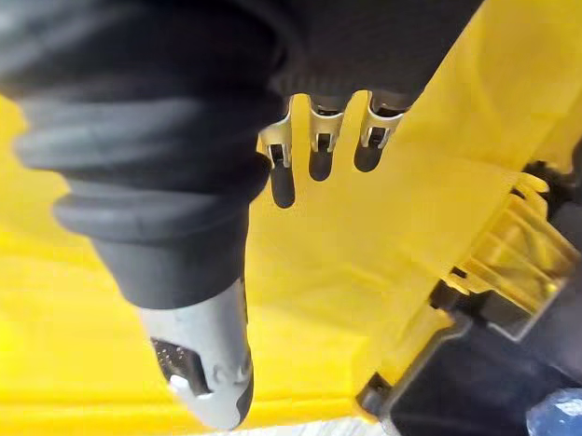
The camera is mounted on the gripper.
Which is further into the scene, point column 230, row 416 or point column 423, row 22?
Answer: Point column 230, row 416
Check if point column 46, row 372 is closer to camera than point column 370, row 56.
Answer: No
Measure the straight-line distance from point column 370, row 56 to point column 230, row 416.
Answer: 0.104 m
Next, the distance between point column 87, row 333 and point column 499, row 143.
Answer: 0.305 m
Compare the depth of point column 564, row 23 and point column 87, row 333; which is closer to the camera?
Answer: Point column 87, row 333
